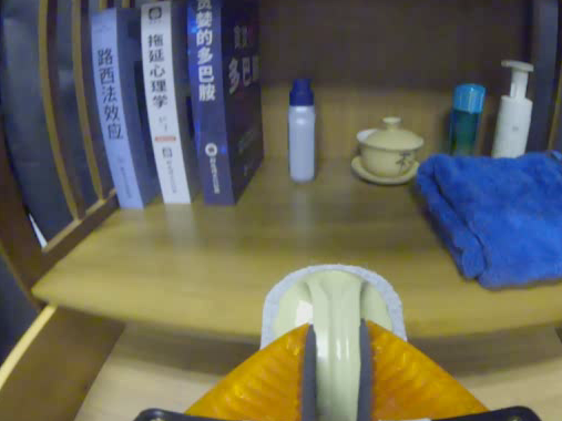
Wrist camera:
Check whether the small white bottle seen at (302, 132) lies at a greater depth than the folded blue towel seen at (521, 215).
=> Yep.
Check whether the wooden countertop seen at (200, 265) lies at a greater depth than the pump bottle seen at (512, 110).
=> Nope.
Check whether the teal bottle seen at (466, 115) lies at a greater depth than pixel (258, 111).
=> Nope.
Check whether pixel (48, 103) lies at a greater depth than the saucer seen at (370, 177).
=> Nope.
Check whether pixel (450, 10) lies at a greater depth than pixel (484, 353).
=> Yep.
